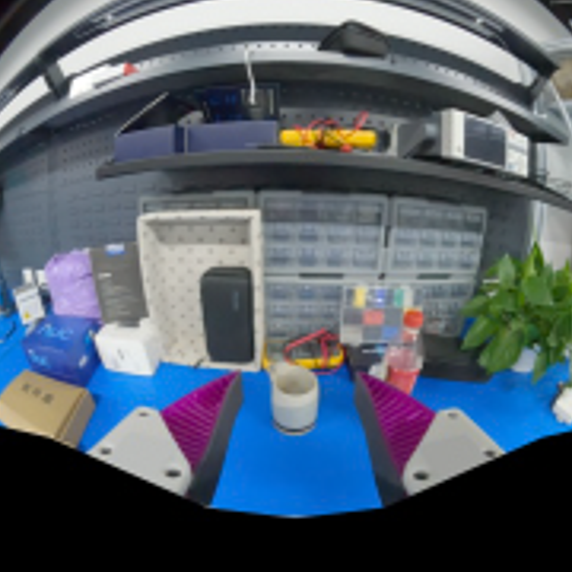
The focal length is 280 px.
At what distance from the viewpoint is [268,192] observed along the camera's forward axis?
0.547 m

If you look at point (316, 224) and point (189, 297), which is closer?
point (316, 224)

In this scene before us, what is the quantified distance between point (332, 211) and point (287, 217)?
9.4 cm

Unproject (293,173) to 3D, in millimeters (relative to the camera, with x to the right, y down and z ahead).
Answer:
(19, -292, 681)

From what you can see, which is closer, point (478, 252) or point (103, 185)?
point (478, 252)

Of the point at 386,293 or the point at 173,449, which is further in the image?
the point at 386,293

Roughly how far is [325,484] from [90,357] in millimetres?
581

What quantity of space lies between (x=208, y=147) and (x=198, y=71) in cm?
18.8

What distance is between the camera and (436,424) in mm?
84

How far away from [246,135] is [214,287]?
0.994 ft

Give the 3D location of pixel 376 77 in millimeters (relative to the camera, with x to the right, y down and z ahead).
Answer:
(197, -456, 459)

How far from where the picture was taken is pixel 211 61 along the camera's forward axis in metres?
0.404

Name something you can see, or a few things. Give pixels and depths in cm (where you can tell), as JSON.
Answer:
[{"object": "dark box", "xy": [230, 316], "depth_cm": 55.6}, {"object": "small pale cup", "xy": [293, 395]}, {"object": "green plant", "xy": [535, 309]}, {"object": "white drawer cabinet", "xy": [322, 236], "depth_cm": 58.3}, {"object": "shelf", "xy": [290, 147]}]

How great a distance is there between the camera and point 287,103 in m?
0.609

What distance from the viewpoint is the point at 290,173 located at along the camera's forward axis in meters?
0.678

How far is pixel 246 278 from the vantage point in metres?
0.529

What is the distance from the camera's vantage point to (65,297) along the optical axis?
1.845 ft

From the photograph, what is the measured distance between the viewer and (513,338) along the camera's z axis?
404 mm
